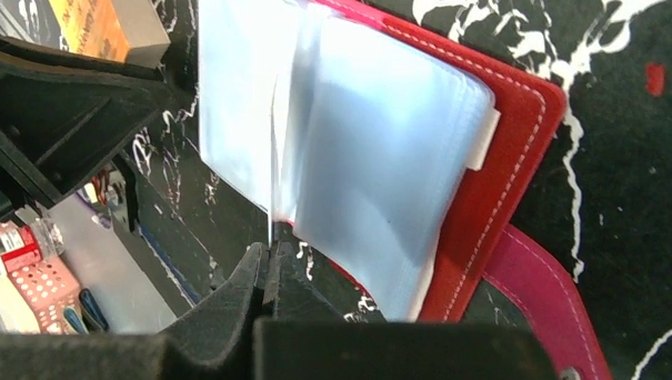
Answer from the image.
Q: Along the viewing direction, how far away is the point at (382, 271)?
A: About 172 millimeters.
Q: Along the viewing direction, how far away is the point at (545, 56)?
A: About 121 millimeters.
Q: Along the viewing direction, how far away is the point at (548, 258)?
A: About 134 millimeters.
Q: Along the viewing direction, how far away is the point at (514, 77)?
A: About 124 millimeters.
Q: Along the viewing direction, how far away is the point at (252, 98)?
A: About 193 millimeters.
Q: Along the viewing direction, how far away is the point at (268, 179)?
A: About 204 millimeters.
